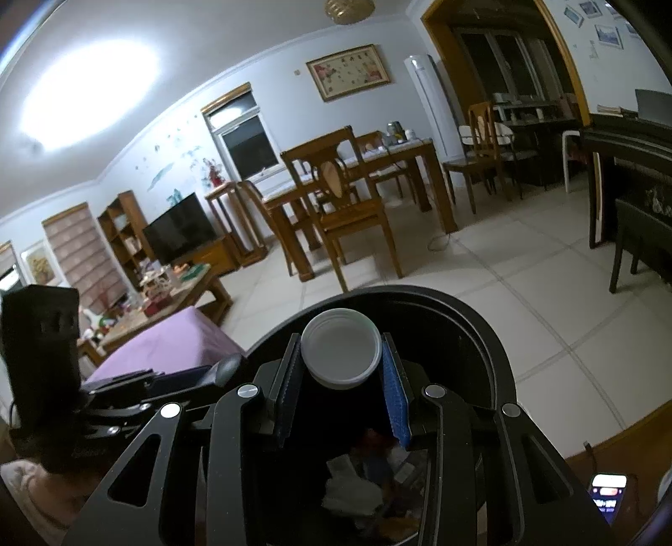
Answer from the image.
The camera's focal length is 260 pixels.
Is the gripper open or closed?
Closed around an object

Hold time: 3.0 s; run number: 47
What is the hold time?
The hold time is 3.0 s.

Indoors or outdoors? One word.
Indoors

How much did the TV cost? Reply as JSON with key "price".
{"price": "can't tell from the photo"}

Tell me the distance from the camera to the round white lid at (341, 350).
Approx. 11.5 cm.

